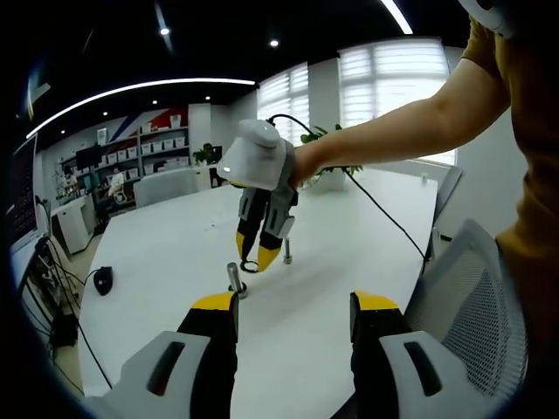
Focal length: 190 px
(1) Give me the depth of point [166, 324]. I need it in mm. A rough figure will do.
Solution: 218 millimetres.
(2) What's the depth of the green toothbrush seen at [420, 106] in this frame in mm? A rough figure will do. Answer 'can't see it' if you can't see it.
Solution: can't see it
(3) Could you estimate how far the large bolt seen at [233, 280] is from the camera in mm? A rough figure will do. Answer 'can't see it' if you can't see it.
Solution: 285 millimetres.
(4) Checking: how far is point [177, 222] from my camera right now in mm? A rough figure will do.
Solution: 632 millimetres.
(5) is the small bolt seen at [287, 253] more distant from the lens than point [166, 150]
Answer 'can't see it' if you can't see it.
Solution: Nope.
